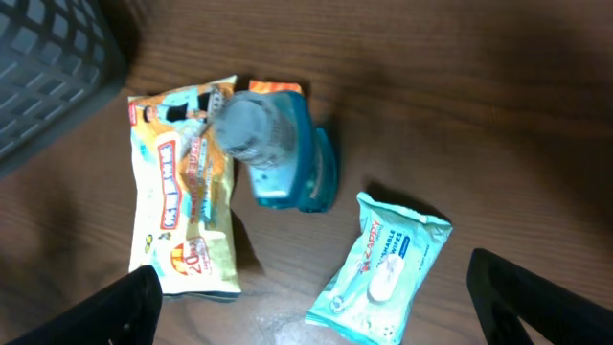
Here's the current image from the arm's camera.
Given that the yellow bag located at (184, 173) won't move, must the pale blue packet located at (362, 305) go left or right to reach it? left
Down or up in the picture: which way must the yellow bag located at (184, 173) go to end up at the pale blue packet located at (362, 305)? down
